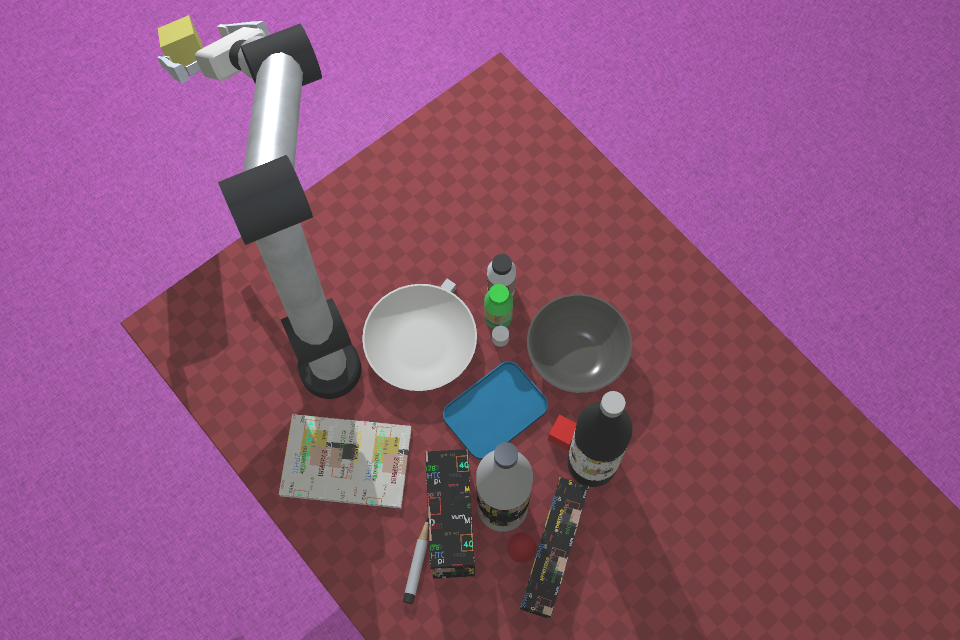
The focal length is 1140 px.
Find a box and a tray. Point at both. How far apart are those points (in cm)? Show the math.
Box: pixel (449, 514), depth ≈ 159.3 cm
Tray: pixel (495, 409), depth ≈ 174.7 cm
Offset across the image ≈ 15.0 cm
Depth offset = 174.7 − 159.3 = 15.4 cm
Straight-line distance = √(offset across the image² + depth offset²) = √(15.0² + 15.4²) = 21.5 cm
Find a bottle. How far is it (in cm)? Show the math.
Pixel: (600, 440)
Edges: (575, 428), (626, 448)
Size in the image = √((626 − 575)² + (448 − 428)²) = 55 px
Physical size ≈ 7.3 cm
Depth = focal length × physical size ÷ size in the image = 1140 × 7.3 ÷ 55 = 151.3 cm
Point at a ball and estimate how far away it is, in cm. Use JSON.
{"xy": [521, 547], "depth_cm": 162.9}
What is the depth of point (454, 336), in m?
1.79
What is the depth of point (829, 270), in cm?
256.7
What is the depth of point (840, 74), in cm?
275.7
